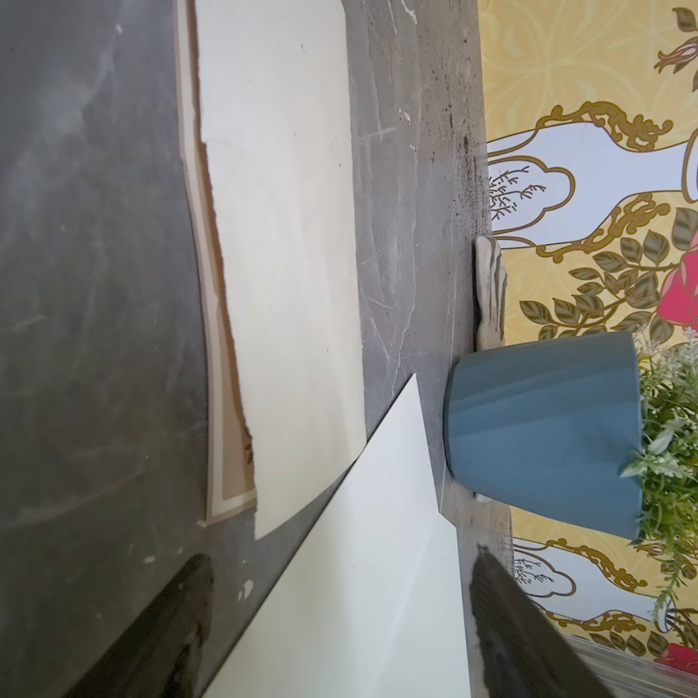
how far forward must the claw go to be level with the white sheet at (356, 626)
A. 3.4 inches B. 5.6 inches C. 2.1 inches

C

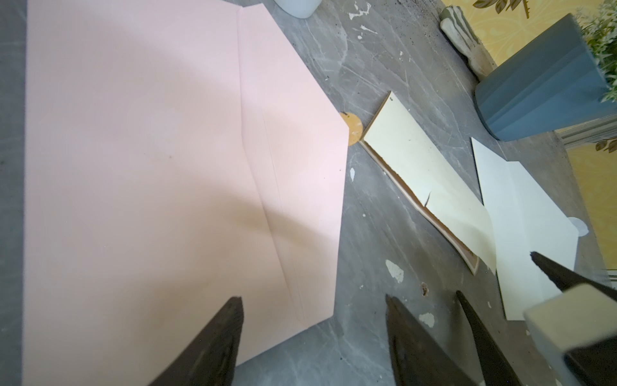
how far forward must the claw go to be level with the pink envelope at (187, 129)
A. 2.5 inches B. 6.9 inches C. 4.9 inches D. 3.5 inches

A

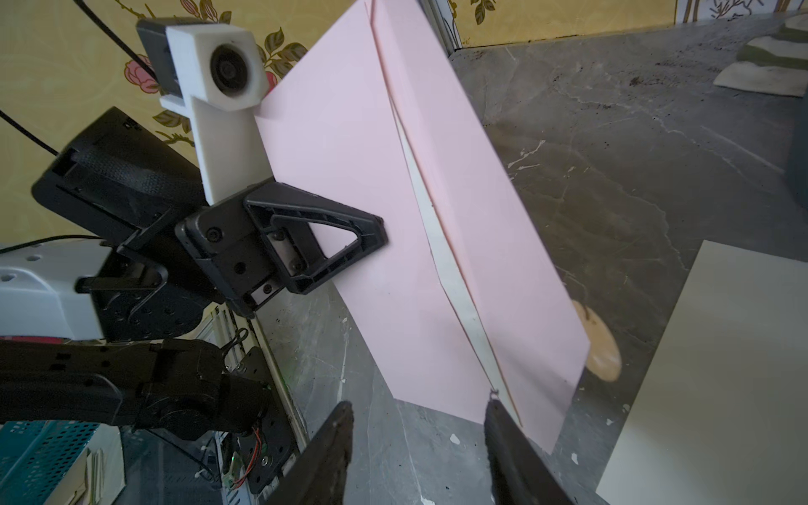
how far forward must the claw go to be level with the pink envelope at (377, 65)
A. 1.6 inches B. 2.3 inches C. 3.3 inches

B

